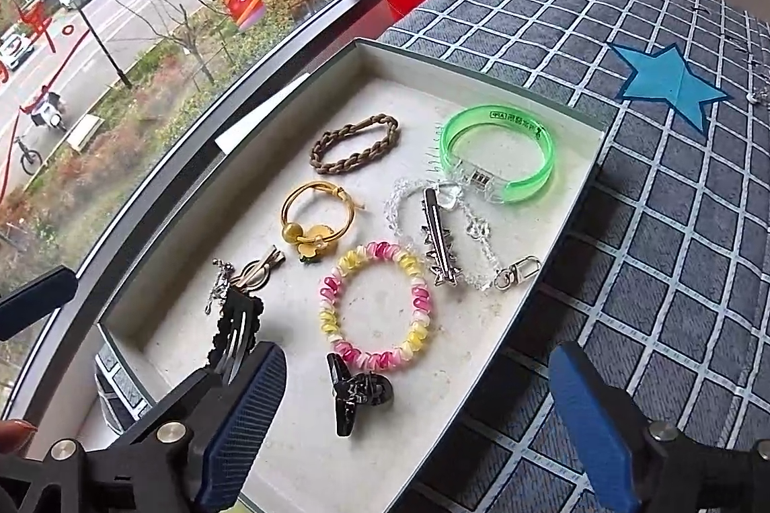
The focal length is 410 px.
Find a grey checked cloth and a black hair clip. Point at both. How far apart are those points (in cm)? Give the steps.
Grey checked cloth: at (701, 265), depth ≈ 22.2 cm
Black hair clip: at (358, 390), depth ≈ 19.4 cm
Gap in the image plane ≈ 22.1 cm
Depth gap = 22.2 - 19.4 = 2.8 cm
Straight-line distance = √(gap in the image plane² + depth gap²) = √(22.1² + 2.8²) = 22.3 cm
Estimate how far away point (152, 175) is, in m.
0.837
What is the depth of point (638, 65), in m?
0.317
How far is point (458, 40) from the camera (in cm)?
34.9
